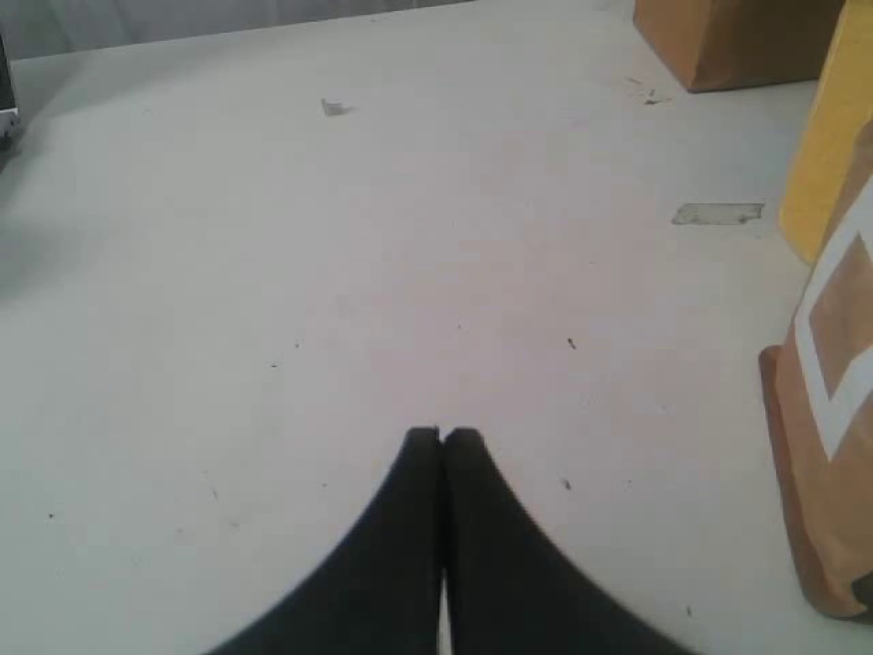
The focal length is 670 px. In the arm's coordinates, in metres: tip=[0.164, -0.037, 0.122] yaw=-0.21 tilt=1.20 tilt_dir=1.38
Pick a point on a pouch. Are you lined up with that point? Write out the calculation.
Pouch: at (832, 354)
Where the gripper would land, going straight down: below the image
Gap right in the image ≈ 0.132 m
Gap up in the image ≈ 0.091 m
Image right, in the arm's axes = (cos(yaw), sin(yaw)) = (cos(-0.21), sin(-0.21)) = (0.978, -0.208)
Image up, in the arm's axes = (-sin(yaw), cos(yaw)) = (0.208, 0.978)
Move = gap right × image right + gap up × image up = 0.132 × (0.978, -0.208) + 0.091 × (0.208, 0.978) = (0.148, 0.062) m
Target = tip + move = (0.164, -0.037) + (0.148, 0.062) = (0.312, 0.025) m
Distance to move = √(0.148² + 0.062²) = 0.160 m
Lined up (within 0.02 m)? 0.160 ≥ 0.02, so no
